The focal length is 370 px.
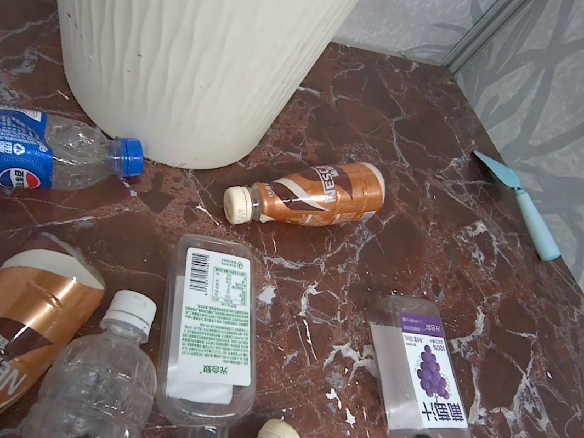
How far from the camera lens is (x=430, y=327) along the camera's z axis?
0.364 m

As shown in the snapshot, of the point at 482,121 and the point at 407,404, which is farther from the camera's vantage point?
the point at 482,121

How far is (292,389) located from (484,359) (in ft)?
0.853

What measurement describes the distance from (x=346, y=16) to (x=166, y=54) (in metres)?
0.138

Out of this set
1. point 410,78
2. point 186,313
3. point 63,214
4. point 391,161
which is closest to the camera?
point 186,313

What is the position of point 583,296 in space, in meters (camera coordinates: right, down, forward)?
(0.447, 0.116, 0.624)

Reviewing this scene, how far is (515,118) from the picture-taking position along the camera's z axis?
77.2cm

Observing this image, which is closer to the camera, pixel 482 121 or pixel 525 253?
pixel 525 253

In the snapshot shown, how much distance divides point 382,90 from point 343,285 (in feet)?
1.187

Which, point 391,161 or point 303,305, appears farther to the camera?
point 391,161

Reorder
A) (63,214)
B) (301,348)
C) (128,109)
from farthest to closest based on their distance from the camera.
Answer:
(301,348)
(128,109)
(63,214)

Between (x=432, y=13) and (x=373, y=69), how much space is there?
0.183 meters

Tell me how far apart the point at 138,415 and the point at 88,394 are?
32 millimetres

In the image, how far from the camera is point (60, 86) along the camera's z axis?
33.4 centimetres

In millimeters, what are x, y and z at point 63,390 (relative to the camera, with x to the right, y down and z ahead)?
(-123, 86, 180)

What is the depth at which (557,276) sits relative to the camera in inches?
24.28

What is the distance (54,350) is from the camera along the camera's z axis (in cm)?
19.7

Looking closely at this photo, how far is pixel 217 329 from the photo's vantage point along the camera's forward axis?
10.10 inches

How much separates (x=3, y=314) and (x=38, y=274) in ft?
0.084

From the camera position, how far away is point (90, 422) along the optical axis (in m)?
0.176

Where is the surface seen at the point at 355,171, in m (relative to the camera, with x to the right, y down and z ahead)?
(0.061, -0.043, 0.387)

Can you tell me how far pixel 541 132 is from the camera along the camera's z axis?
740 mm

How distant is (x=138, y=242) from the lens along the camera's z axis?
0.980 feet
